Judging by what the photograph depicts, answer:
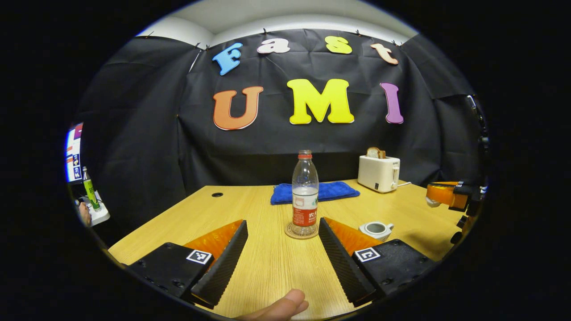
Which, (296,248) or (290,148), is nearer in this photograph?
(296,248)

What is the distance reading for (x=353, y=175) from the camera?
729mm

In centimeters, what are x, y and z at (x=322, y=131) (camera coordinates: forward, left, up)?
(67.7, -19.0, 17.3)

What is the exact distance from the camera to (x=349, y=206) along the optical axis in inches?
16.57

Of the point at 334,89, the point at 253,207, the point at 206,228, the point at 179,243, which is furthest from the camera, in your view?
the point at 334,89

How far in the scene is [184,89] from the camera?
62.5 cm

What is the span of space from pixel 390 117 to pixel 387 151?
0.230 metres

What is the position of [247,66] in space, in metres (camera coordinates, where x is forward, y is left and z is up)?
(0.659, 0.228, 0.671)

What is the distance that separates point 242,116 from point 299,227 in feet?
2.118

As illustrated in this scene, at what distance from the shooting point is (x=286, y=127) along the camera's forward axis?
2.246 ft

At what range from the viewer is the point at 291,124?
0.684 metres

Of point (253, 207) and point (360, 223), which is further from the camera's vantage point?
point (253, 207)

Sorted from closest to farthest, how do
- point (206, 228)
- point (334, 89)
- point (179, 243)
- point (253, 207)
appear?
point (179, 243) < point (206, 228) < point (253, 207) < point (334, 89)

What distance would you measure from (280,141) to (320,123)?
228mm

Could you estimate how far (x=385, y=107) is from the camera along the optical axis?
61.3 centimetres

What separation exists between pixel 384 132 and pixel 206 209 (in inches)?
37.74

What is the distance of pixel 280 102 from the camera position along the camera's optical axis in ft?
2.216

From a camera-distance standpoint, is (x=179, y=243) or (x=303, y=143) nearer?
(x=179, y=243)

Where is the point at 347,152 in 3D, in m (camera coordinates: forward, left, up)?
(0.685, -0.325, 0.056)

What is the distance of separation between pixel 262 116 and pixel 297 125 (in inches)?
7.38

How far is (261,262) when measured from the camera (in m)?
0.196

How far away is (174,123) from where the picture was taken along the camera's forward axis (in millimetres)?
596

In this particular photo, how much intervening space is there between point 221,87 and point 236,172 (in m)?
0.577
